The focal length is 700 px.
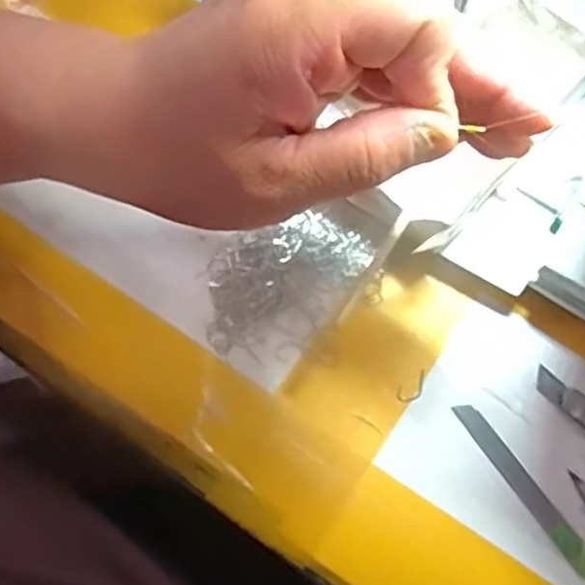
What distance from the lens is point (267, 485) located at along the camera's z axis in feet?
0.951

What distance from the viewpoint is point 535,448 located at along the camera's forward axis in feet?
0.967

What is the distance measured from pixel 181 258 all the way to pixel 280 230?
4.6 cm

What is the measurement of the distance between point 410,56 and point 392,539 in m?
0.197

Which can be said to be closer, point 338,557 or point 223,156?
point 223,156

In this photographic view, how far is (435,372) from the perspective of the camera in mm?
300

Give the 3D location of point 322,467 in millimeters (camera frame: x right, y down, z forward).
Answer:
(12, 72, 291)

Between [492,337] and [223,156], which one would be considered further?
[492,337]

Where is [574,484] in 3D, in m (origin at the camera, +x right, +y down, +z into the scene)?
(0.118, 0.080, 0.295)

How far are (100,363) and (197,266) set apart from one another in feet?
0.199

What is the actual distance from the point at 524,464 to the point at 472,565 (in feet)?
0.150

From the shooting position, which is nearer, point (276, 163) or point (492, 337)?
point (276, 163)

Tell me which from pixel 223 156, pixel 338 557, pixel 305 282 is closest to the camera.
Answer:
pixel 223 156

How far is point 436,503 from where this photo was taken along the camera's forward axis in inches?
11.47

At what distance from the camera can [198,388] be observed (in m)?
0.304

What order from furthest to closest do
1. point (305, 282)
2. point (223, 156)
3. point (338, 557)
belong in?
point (305, 282) > point (338, 557) > point (223, 156)

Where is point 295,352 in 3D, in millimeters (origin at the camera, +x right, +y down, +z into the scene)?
(1, 26, 305)

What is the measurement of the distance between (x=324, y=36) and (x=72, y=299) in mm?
204

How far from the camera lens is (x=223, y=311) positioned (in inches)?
12.19

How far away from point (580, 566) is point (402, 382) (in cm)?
10.1

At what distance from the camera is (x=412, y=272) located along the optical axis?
31.4cm

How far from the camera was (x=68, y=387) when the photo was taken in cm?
30.5

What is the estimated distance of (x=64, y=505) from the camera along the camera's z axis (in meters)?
0.274
